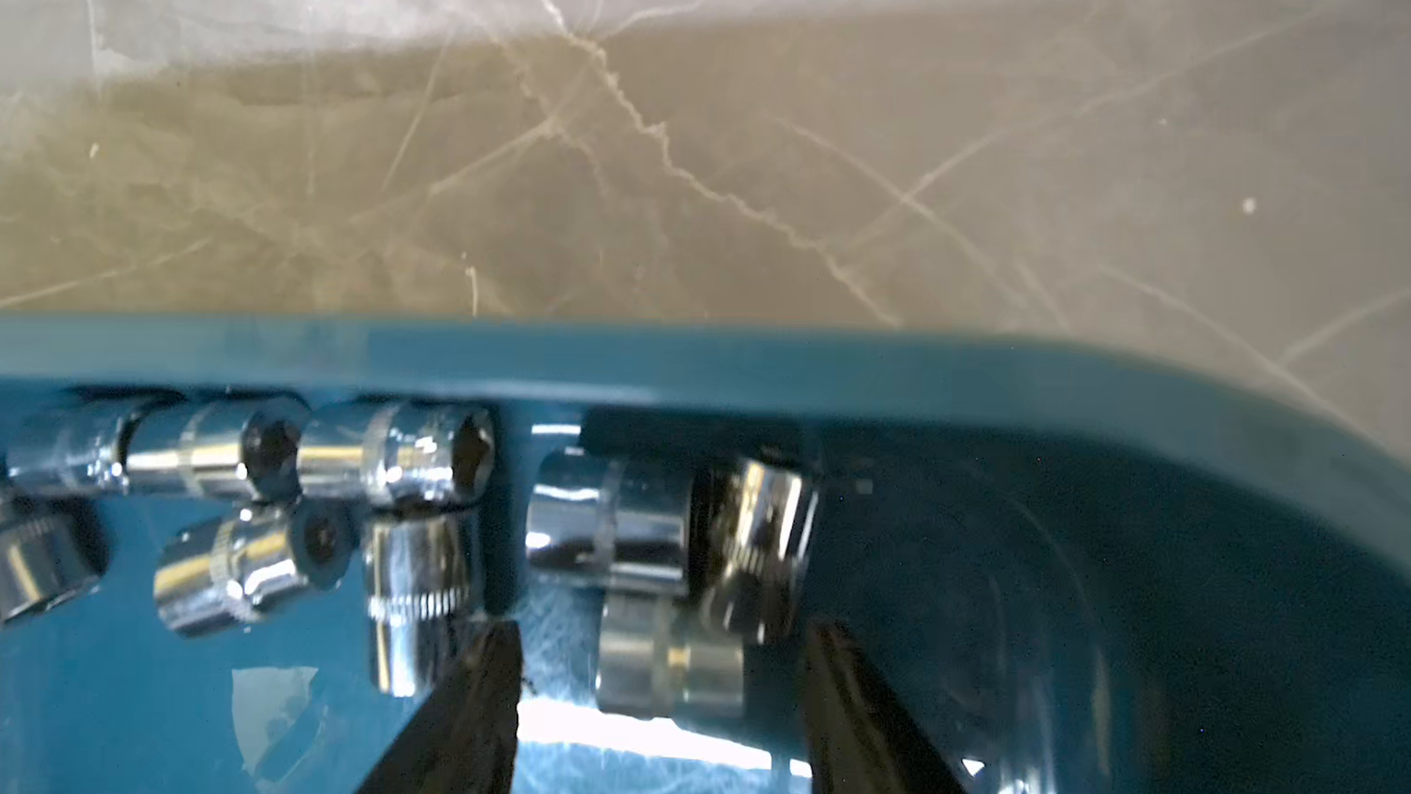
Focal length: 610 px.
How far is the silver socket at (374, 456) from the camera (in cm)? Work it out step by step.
True size ~ 3.3 cm
Opposite edges: (297, 456), (493, 456)
Size in the image = 493 - 297 = 196 px
Depth = focal length * true size / size in the image = 610 * 3.3 / 196 = 10.3 cm
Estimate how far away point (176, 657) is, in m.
0.13
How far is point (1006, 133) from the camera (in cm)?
10.4
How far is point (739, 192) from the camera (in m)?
0.11
